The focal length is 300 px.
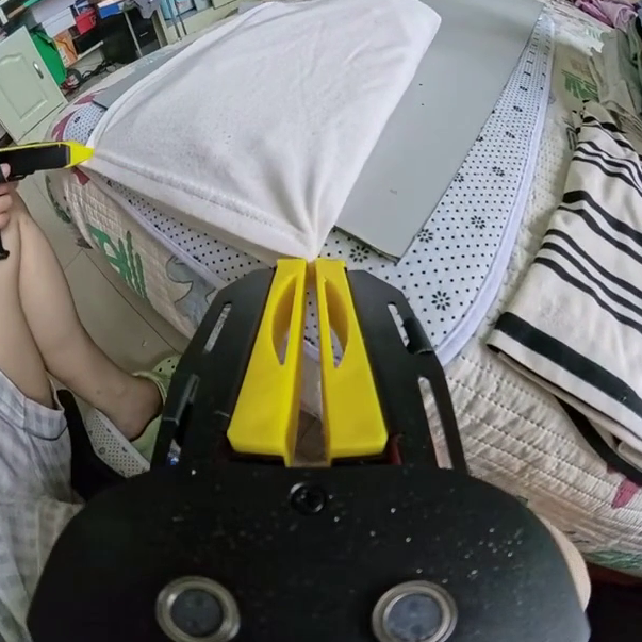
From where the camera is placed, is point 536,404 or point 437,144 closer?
point 536,404

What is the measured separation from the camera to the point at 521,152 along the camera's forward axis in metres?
0.240

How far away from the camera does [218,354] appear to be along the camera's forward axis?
80 millimetres

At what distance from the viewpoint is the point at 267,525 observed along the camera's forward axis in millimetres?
47

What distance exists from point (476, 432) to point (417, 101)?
12.71 inches

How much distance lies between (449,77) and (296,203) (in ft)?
1.014

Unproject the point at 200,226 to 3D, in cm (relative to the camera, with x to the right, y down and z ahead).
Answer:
(-10.3, -7.8, 23.1)

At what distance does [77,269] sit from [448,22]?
141.8 cm

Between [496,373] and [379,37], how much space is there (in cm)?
35.8

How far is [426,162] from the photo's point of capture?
0.731 feet

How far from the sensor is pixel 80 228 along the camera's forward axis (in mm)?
383

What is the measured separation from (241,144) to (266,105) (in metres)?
0.050

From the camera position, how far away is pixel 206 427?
6.5 centimetres

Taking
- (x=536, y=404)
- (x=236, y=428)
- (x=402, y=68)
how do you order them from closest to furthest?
(x=236, y=428), (x=536, y=404), (x=402, y=68)

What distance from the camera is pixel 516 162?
9.24 inches

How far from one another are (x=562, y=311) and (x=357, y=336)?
19.3cm

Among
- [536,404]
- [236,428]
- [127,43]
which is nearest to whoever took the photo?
[236,428]

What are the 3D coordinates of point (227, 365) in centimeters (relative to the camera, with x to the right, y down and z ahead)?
(-2.5, 1.2, 7.7)

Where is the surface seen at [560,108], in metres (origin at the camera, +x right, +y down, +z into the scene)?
(0.371, -0.296, 0.284)

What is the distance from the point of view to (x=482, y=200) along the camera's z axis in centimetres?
21.6

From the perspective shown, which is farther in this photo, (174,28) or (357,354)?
(174,28)

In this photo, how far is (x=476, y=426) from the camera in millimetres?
199

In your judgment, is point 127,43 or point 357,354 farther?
point 127,43
